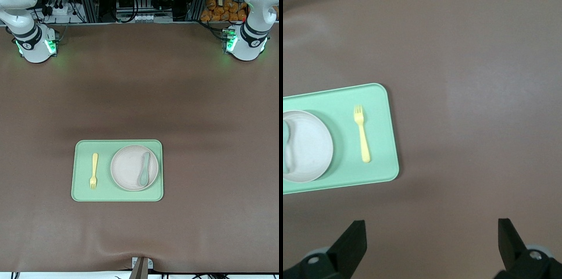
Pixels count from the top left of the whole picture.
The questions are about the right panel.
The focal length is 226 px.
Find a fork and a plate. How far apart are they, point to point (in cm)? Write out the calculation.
Fork: at (362, 134), depth ≈ 60.9 cm
Plate: at (309, 148), depth ≈ 62.0 cm
Offset across the image ≈ 15.7 cm
Depth offset = 62.0 - 60.9 = 1.1 cm
Straight-line distance = √(offset across the image² + depth offset²) = √(15.7² + 1.1²) = 15.7 cm
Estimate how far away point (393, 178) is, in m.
0.611
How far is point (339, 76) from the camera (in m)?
0.599
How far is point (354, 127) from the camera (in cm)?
61.0
